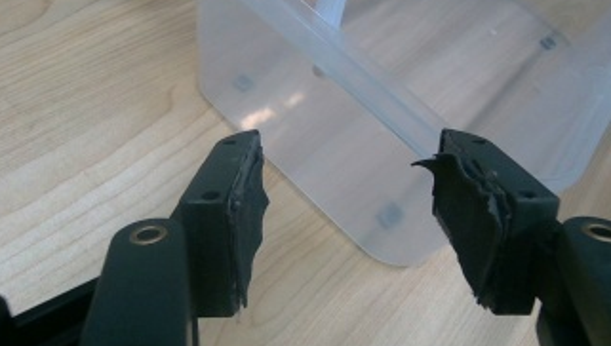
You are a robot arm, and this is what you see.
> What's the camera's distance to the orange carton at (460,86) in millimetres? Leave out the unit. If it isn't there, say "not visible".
not visible
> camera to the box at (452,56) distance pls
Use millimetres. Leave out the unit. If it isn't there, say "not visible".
316
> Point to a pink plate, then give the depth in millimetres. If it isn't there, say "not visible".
not visible
